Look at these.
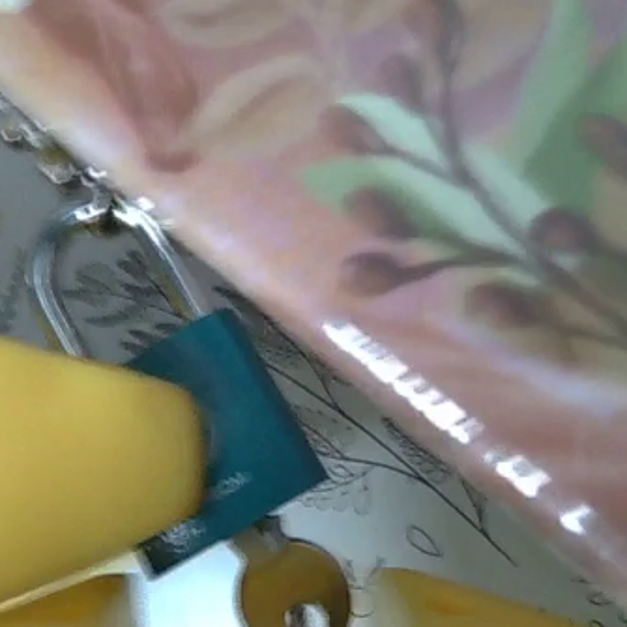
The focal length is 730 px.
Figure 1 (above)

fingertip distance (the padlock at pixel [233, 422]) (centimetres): 2.5
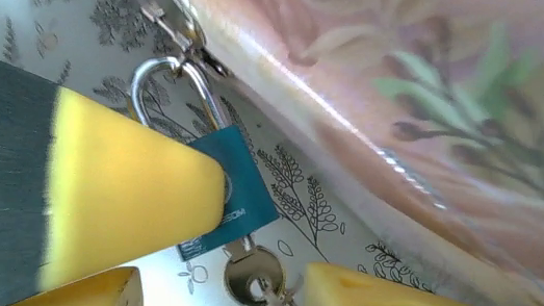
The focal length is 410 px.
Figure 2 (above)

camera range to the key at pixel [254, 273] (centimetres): 13.6
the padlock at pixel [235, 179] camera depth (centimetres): 9.2
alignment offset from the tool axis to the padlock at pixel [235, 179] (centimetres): 0.3 to the right / 2.2 up
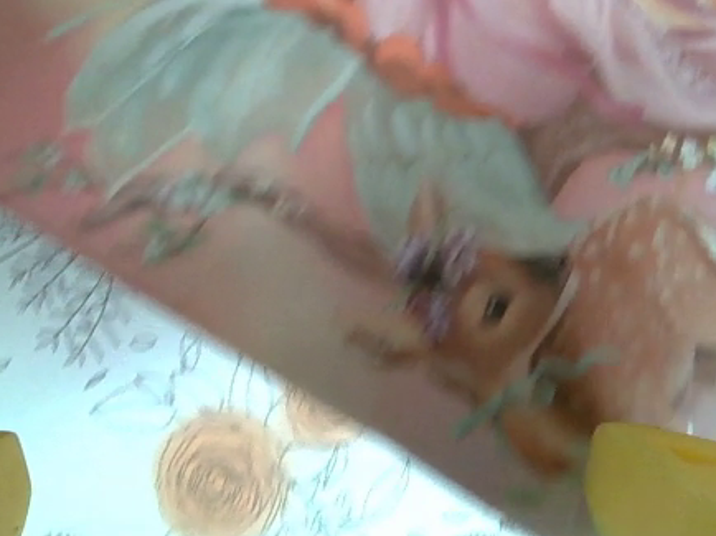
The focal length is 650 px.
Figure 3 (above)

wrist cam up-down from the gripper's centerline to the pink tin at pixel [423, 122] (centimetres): 4.1 up
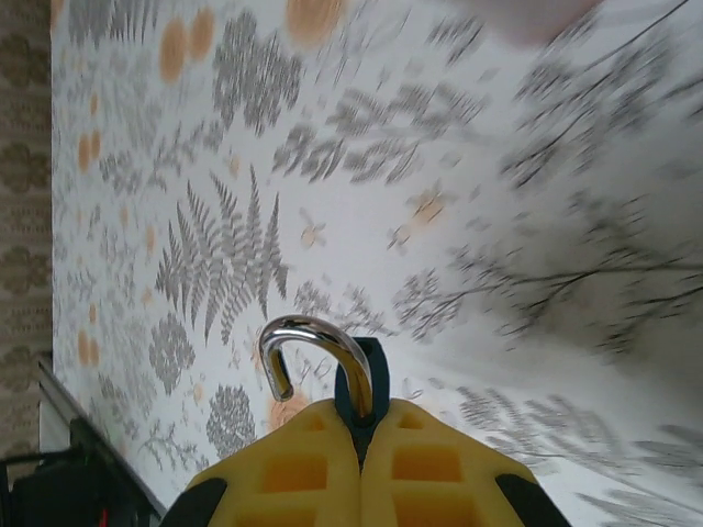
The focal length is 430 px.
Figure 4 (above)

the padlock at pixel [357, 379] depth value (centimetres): 8.3
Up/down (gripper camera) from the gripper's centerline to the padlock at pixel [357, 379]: up
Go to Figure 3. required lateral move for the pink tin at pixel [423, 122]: right
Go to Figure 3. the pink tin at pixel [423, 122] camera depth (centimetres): 10.5
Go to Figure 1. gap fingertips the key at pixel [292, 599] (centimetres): 0.6
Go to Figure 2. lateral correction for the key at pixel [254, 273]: right
